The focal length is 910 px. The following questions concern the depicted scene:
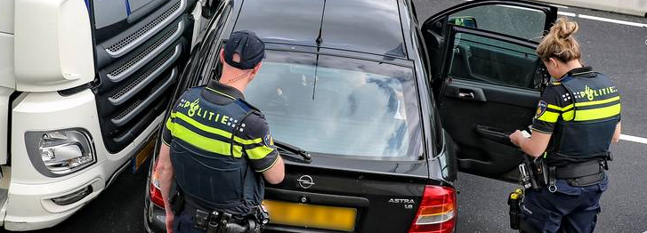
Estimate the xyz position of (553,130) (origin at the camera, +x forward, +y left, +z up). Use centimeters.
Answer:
(458, -113, -7)

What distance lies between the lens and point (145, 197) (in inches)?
182

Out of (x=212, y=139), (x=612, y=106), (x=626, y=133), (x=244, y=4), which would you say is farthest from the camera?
(x=626, y=133)

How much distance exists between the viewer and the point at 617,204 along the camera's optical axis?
6470 mm

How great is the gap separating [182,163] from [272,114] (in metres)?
0.85

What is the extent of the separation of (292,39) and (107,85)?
1.05m

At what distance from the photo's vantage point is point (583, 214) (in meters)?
4.78

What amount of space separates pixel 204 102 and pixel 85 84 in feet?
3.74

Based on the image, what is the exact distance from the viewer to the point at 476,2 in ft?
18.9

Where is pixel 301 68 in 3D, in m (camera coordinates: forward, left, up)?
(4.83, 0.12, 0.26)

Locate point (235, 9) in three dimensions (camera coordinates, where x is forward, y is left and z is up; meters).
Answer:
(5.59, 0.54, 0.66)

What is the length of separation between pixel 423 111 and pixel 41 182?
2.00 meters

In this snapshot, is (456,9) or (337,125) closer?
(337,125)

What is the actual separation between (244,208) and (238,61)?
63 centimetres

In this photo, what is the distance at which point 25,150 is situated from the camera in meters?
4.47

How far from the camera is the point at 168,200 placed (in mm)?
4071

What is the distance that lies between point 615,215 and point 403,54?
2.17 meters

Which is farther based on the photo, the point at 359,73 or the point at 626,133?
the point at 626,133

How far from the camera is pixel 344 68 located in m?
4.87

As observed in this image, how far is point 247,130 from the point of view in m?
3.76

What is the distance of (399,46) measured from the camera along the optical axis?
525 centimetres

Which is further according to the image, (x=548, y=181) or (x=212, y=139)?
(x=548, y=181)

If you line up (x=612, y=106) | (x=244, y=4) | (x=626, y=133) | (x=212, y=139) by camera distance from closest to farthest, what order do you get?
1. (x=212, y=139)
2. (x=612, y=106)
3. (x=244, y=4)
4. (x=626, y=133)
